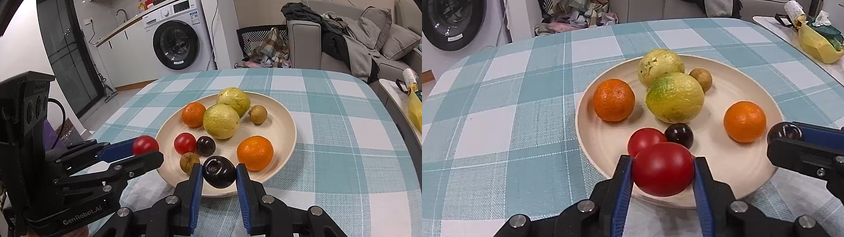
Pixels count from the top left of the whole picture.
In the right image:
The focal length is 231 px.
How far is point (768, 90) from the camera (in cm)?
32.4
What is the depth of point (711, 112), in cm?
26.8
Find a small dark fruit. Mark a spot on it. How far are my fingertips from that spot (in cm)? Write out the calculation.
Where the fingertips would meet: at (662, 164), depth ≈ 13.1 cm
Small dark fruit: at (679, 135), depth ≈ 20.8 cm
Forward = object depth − fingertip depth = 20.8 − 13.1 = 7.7 cm
Right of the fingertips ≈ 1.5 cm
Down from the fingertips ≈ -0.7 cm
Total distance = √(forward² + right² + down²) = √(7.7² + 1.5² + (-0.7)²) = 7.9 cm
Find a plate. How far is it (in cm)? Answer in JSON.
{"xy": [747, 168], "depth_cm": 20.9}
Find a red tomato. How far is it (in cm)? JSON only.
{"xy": [662, 173], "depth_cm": 10.9}
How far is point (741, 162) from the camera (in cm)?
21.4
